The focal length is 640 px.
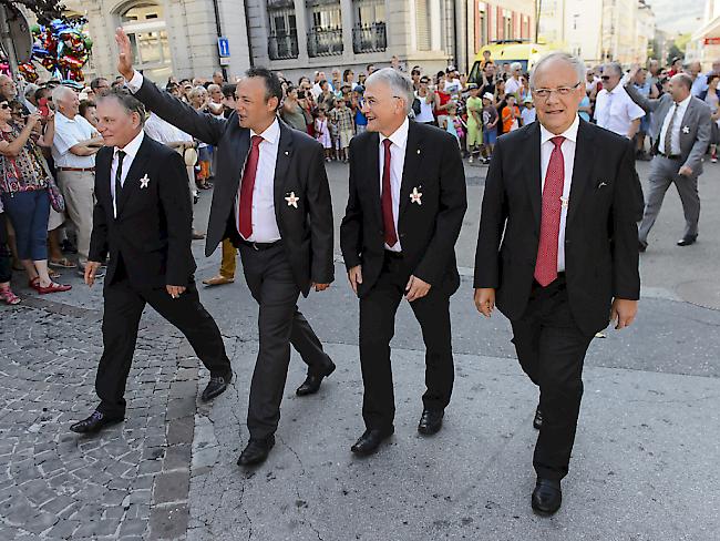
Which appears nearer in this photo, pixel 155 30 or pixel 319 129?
pixel 319 129

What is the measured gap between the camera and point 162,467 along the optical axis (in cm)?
353

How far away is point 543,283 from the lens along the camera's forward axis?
2980mm

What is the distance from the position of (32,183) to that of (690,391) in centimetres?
606

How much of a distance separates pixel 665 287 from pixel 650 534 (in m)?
3.77

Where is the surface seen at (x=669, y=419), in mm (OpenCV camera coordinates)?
(1821, 876, 3738)

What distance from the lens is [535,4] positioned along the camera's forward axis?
48719 millimetres

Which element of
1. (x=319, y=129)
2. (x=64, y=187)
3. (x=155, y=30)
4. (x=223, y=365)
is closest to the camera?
(x=223, y=365)

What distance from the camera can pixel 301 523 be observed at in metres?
3.01

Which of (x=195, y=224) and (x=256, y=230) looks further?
(x=195, y=224)

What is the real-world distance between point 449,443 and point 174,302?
1876mm

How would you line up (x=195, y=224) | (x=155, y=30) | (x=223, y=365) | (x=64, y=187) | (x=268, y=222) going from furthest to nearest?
(x=155, y=30), (x=195, y=224), (x=64, y=187), (x=223, y=365), (x=268, y=222)

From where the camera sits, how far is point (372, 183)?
3359 mm

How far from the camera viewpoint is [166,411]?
163 inches

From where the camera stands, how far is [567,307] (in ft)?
9.62

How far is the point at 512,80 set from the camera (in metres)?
15.7

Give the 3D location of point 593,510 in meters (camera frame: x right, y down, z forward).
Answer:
(1.09, 1.13, 2.98)

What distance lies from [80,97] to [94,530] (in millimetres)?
7298

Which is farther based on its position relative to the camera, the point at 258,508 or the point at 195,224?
the point at 195,224

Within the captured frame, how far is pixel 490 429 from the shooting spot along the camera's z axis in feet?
12.2

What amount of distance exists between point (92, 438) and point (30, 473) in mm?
398

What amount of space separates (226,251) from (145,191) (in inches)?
116

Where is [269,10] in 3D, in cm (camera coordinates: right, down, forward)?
(-423, -1218, 2980)
